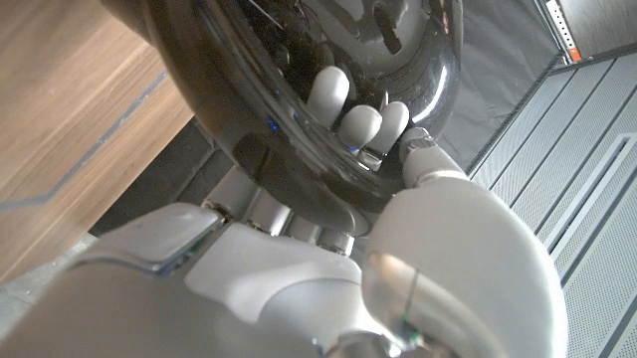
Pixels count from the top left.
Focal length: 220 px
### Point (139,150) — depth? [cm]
about 49.7 cm

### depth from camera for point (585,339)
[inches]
about 41.3 in

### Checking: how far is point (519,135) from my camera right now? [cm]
about 158.1 cm

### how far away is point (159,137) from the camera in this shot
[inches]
about 21.1 in

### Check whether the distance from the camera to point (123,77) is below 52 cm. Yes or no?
yes

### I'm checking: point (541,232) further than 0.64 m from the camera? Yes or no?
yes

